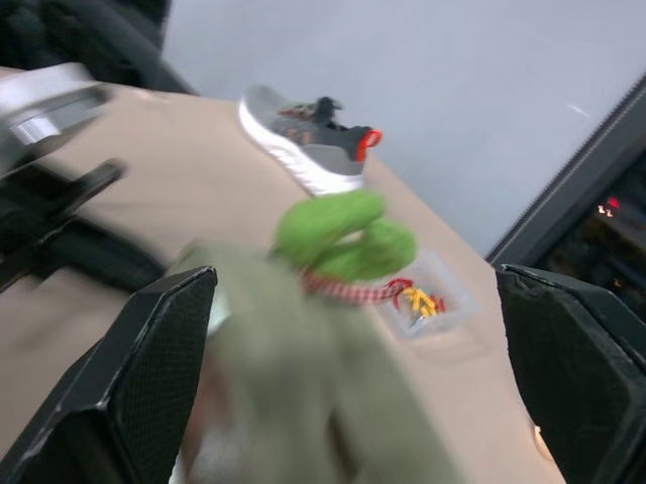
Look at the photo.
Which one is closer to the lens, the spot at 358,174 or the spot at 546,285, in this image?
spot at 546,285

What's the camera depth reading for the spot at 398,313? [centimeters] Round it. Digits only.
44

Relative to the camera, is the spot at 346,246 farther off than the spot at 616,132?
no

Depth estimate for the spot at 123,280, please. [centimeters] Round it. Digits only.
22

